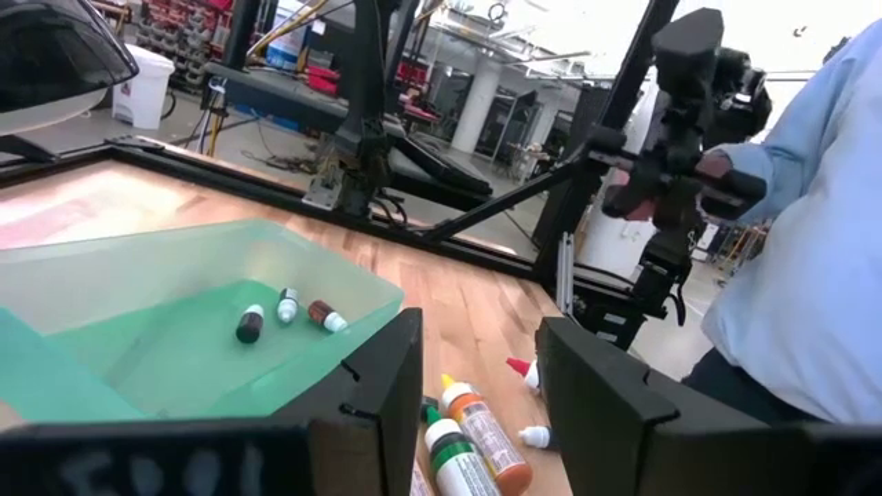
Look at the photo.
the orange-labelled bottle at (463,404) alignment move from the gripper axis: 0.3 centimeters to the right, 17.0 centimeters down
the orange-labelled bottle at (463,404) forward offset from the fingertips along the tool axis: 18.4 centimeters
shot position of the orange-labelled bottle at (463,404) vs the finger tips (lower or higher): lower
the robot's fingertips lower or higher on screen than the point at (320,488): higher
